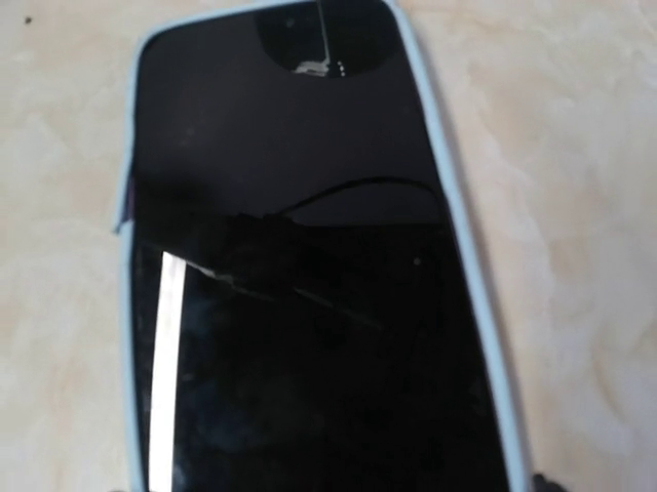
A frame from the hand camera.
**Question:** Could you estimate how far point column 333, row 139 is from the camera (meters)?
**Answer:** Close to 0.128 m.

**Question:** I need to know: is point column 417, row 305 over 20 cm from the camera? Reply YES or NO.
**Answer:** NO

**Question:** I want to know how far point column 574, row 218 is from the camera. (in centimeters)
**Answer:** Around 11.8 cm.

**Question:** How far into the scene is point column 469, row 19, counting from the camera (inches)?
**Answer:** Close to 5.6 in.

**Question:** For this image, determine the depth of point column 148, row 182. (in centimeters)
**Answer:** 12.7 cm, roughly.

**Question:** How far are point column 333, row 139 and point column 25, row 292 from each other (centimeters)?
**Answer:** It's about 8.6 cm.

